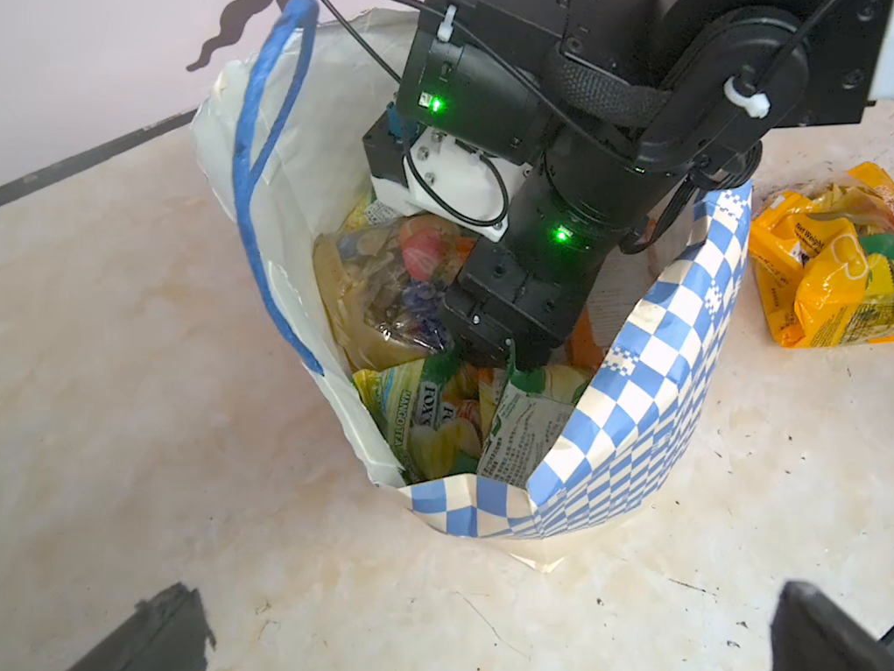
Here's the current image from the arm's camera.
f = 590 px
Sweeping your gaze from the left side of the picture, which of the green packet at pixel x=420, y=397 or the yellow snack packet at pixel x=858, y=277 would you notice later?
the yellow snack packet

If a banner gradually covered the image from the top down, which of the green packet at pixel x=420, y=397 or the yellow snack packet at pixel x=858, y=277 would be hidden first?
the yellow snack packet

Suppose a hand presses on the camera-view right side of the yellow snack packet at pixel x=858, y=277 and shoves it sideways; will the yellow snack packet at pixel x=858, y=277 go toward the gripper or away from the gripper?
toward the gripper

